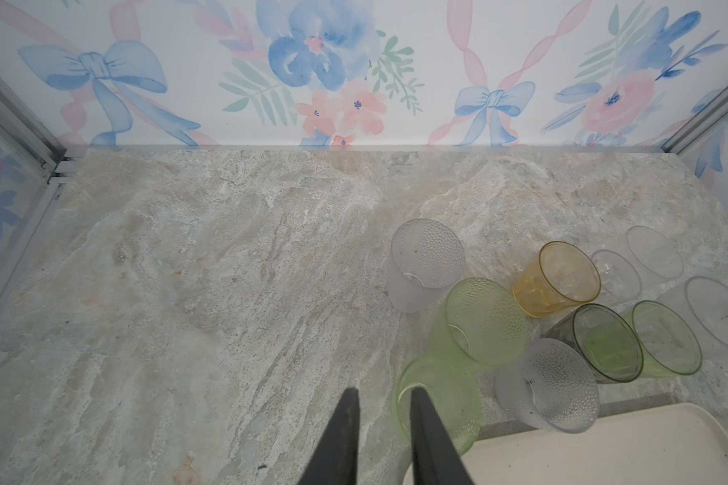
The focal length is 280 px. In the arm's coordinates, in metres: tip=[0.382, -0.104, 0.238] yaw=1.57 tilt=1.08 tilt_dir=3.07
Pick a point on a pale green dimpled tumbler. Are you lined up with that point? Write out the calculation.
Pale green dimpled tumbler: pixel (457, 396)
Spot straight below the gripper: (354, 434)
Offset right in the image ≈ 0.082 m
Offset up in the image ≈ 0.022 m
Image right, in the arm's axes = (cos(yaw), sin(yaw)) = (cos(1.57), sin(1.57)) = (0.001, 1.000)
Image up, in the arm's axes = (-sin(yaw), cos(yaw)) = (-1.000, 0.001)
Move = offset right × image right + offset up × image up = 0.082 × (0.001, 1.000) + 0.022 × (-1.000, 0.001) = (-0.022, 0.082) m
Goal = tip + move = (0.382, -0.104) + (-0.022, 0.082) = (0.360, -0.022) m
Distance to move = √((-0.022)² + 0.082²) = 0.085 m
Lined up (within 0.02 m)? 0.085 ≥ 0.02, so no
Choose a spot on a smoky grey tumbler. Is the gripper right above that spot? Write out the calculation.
Smoky grey tumbler: pixel (604, 343)
Spot straight below the gripper: (354, 434)
Offset right in the image ≈ 0.281 m
Offset up in the image ≈ 0.080 m
Image right, in the arm's axes = (cos(yaw), sin(yaw)) = (cos(1.57), sin(1.57)) = (0.001, 1.000)
Image up, in the arm's axes = (-sin(yaw), cos(yaw)) = (-1.000, 0.001)
Move = offset right × image right + offset up × image up = 0.281 × (0.001, 1.000) + 0.080 × (-1.000, 0.001) = (-0.080, 0.281) m
Goal = tip + move = (0.382, -0.104) + (-0.080, 0.281) = (0.302, 0.177) m
Distance to move = √((-0.080)² + 0.281²) = 0.292 m
Lined up (within 0.02 m)? 0.292 ≥ 0.02, so no
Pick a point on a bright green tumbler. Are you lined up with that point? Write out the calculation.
Bright green tumbler: pixel (664, 341)
Spot straight below the gripper: (354, 434)
Offset right in the image ≈ 0.355 m
Offset up in the image ≈ 0.082 m
Image right, in the arm's axes = (cos(yaw), sin(yaw)) = (cos(1.57), sin(1.57)) = (0.001, 1.000)
Image up, in the arm's axes = (-sin(yaw), cos(yaw)) = (-1.000, 0.001)
Move = offset right × image right + offset up × image up = 0.355 × (0.001, 1.000) + 0.082 × (-1.000, 0.001) = (-0.082, 0.355) m
Goal = tip + move = (0.382, -0.104) + (-0.082, 0.355) = (0.300, 0.251) m
Distance to move = √((-0.082)² + 0.355²) = 0.364 m
Lined up (within 0.02 m)? 0.364 ≥ 0.02, so no
